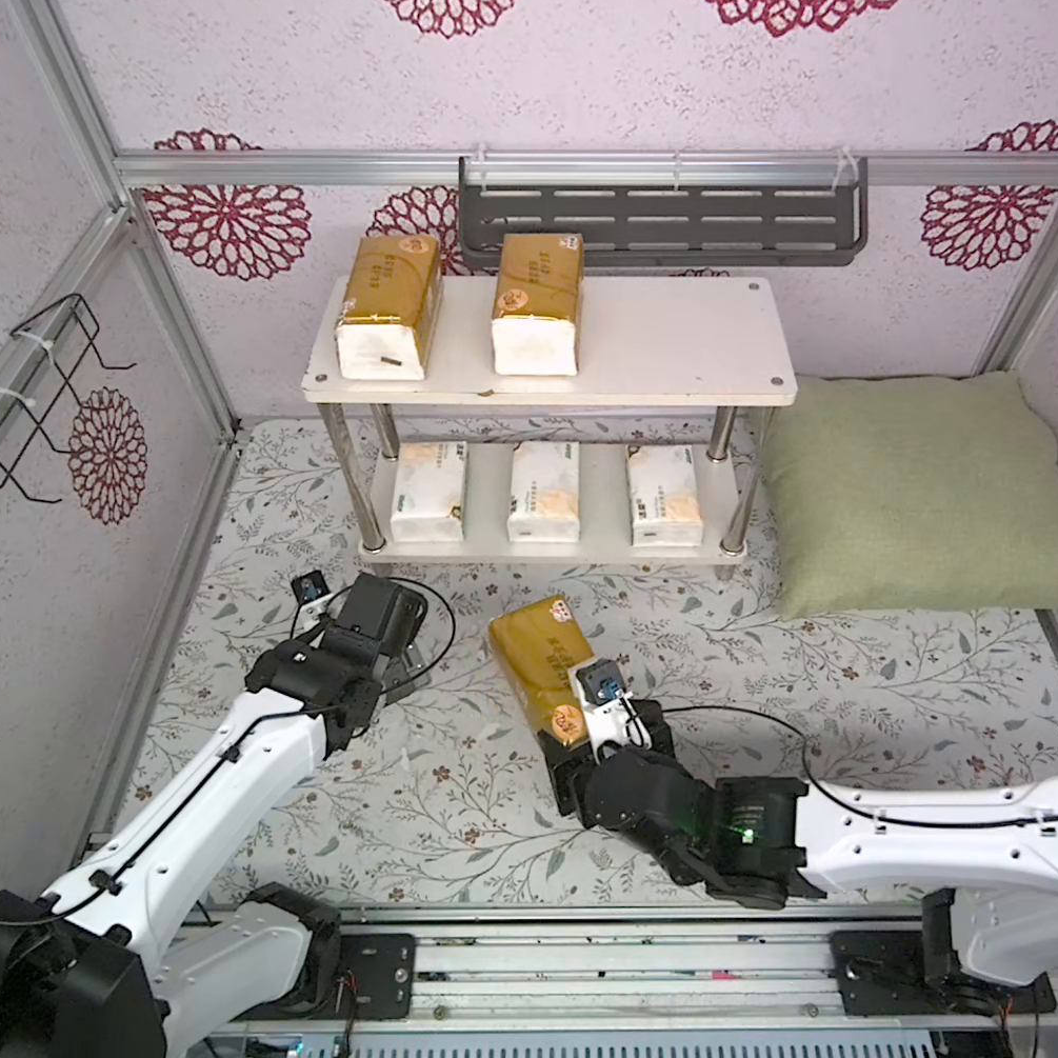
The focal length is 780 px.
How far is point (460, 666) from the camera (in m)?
0.973
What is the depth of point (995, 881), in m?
0.491
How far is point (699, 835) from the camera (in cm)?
57.0
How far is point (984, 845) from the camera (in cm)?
46.9
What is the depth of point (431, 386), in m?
0.786
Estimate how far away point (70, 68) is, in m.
0.845
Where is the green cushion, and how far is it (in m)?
(951, 493), 0.974 m
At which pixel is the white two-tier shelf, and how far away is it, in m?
(632, 458), 1.039 m
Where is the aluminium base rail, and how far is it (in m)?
(697, 963), 0.772 m
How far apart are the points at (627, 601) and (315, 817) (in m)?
0.450
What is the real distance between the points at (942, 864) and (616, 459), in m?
0.658
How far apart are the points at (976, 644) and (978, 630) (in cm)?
2.5
